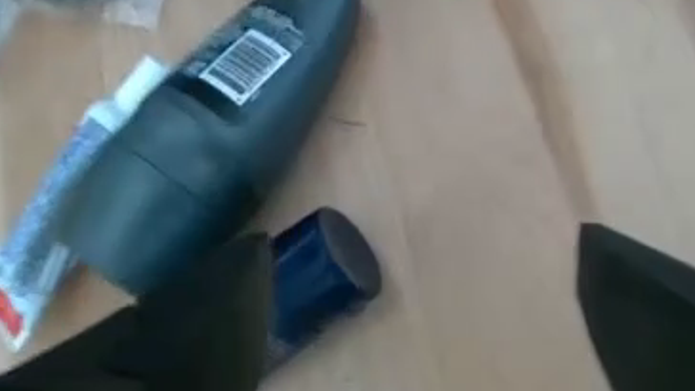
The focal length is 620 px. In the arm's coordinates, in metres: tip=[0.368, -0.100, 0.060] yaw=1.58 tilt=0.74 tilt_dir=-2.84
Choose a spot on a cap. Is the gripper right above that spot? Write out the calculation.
Cap: at (323, 271)
Going straight down, the gripper lands at: (463, 289)
Error right in the picture ≈ -0.033 m
Error up in the picture ≈ 0.002 m
Picture right, in the arm's axes = (cos(yaw), sin(yaw)) = (cos(1.58), sin(1.58)) = (-0.009, 1.000)
Picture up, in the arm's axes = (-sin(yaw), cos(yaw)) = (-1.000, -0.009)
Move = error right * picture right + error up * picture up = -0.033 * (-0.009, 1.000) + 0.002 * (-1.000, -0.009) = (-0.002, -0.033) m
Goal = tip + move = (0.368, -0.100) + (-0.002, -0.033) = (0.366, -0.133) m
Length of the move = sqrt((-0.002)^2 + (-0.033)^2) = 0.033 m
Lined up (within 0.02 m)? 0.033 >= 0.02, so no
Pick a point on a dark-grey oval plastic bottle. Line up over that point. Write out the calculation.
Dark-grey oval plastic bottle: at (210, 119)
Going straight down, the gripper lands at: (463, 289)
Error right in the picture ≈ -0.062 m
Error up in the picture ≈ 0.043 m
Picture right, in the arm's axes = (cos(yaw), sin(yaw)) = (cos(1.58), sin(1.58)) = (-0.009, 1.000)
Picture up, in the arm's axes = (-sin(yaw), cos(yaw)) = (-1.000, -0.009)
Move = error right * picture right + error up * picture up = -0.062 * (-0.009, 1.000) + 0.043 * (-1.000, -0.009) = (-0.042, -0.062) m
Goal = tip + move = (0.368, -0.100) + (-0.042, -0.062) = (0.326, -0.162) m
Length of the move = sqrt((-0.042)^2 + (-0.062)^2) = 0.075 m
Lined up already (within 0.02 m)? 0.075 >= 0.02, so no
